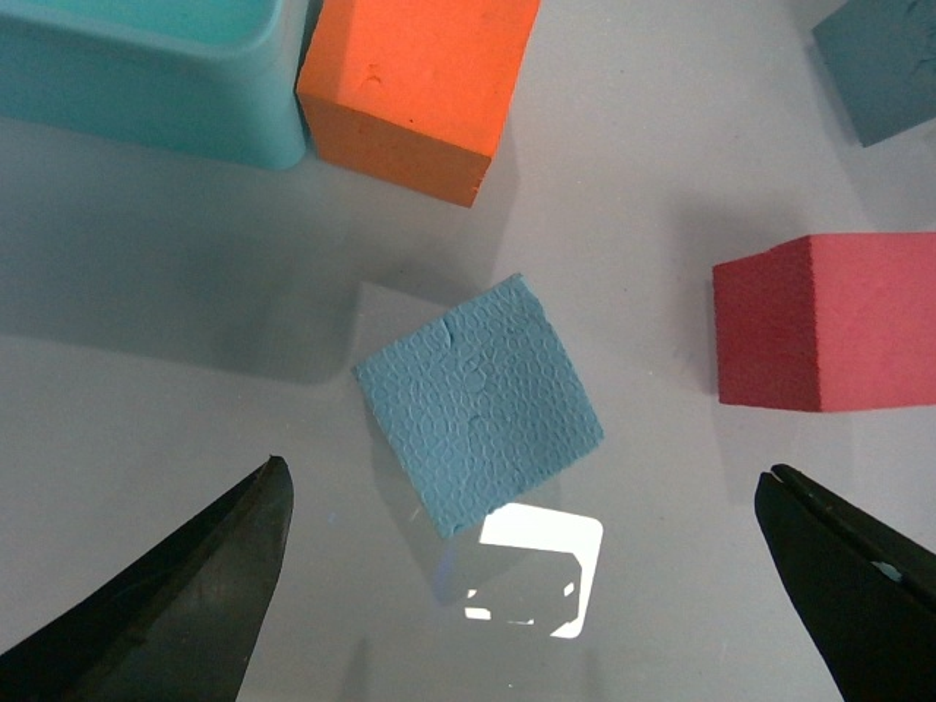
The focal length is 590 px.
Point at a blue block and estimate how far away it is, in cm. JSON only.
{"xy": [478, 402], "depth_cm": 17.0}
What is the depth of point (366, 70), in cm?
16.9
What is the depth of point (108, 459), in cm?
21.5
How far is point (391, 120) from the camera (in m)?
0.170
